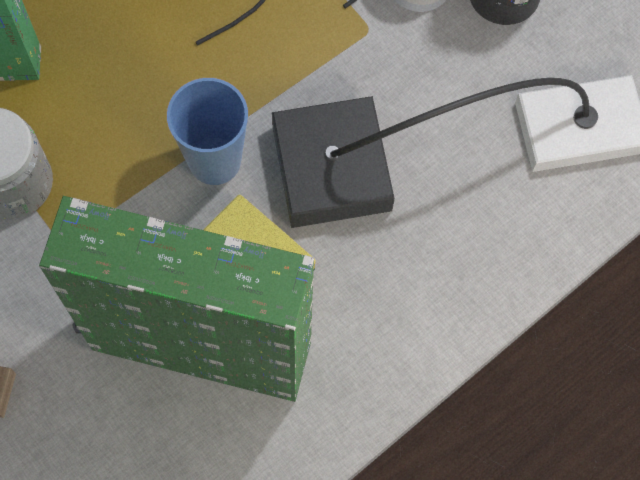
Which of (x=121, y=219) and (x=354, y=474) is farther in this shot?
(x=354, y=474)

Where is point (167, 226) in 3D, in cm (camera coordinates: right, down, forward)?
(-11.7, -1.0, 99.6)

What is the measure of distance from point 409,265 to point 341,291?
2.83 inches

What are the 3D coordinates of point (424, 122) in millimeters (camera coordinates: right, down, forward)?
(106, -119, 1320)

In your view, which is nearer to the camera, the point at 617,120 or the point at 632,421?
the point at 617,120

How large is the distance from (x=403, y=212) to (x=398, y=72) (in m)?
0.153

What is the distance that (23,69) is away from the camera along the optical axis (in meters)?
1.304

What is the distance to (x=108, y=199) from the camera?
1.288m

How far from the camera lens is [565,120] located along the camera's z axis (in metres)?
1.294

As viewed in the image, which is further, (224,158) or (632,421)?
(632,421)

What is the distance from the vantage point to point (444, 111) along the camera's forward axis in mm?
1158

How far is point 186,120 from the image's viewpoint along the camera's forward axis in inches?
49.18

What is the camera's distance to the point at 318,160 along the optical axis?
1.262 meters

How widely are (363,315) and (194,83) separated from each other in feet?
0.898

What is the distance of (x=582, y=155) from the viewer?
4.214ft

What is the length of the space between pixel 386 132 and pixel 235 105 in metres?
0.154

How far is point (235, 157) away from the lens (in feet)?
4.061
